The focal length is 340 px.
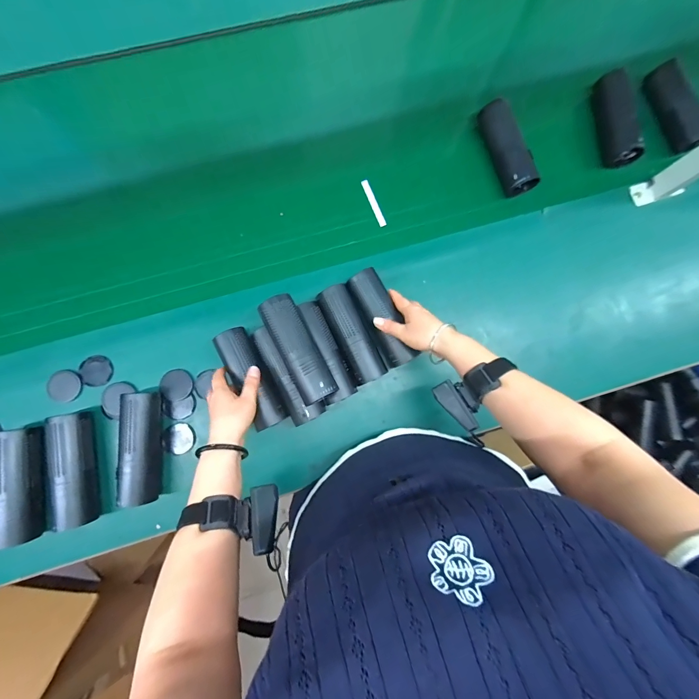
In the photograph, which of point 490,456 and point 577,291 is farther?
point 577,291

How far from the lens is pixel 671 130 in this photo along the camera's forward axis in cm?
66.6

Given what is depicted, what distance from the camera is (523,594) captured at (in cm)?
17.9

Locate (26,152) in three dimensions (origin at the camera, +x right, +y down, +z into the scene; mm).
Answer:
(-1026, -627, 1088)

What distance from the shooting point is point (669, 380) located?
40.15 inches

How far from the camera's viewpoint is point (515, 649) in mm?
160

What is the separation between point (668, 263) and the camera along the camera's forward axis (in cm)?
64.1

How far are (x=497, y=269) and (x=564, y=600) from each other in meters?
0.549

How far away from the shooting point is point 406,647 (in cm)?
16.7

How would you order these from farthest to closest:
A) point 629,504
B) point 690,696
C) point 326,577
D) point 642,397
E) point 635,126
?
point 642,397 → point 635,126 → point 629,504 → point 326,577 → point 690,696

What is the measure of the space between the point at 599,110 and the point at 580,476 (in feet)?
2.352

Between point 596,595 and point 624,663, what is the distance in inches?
1.04

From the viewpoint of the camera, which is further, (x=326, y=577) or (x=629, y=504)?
(x=629, y=504)

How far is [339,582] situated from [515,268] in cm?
58.9

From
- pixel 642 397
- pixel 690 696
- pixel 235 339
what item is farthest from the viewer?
pixel 642 397

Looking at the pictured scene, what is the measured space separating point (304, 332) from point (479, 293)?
13.17 inches

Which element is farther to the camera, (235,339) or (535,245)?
(535,245)

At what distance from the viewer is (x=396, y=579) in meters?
0.192

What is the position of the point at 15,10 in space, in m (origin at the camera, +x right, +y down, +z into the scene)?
(-0.775, -0.785, 0.795)

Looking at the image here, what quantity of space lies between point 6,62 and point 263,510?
1.221 metres

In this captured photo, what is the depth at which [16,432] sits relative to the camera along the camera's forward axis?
508 millimetres

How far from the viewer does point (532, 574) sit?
0.186 metres

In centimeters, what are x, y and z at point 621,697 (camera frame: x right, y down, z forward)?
(11.2, 14.3, 14.1)
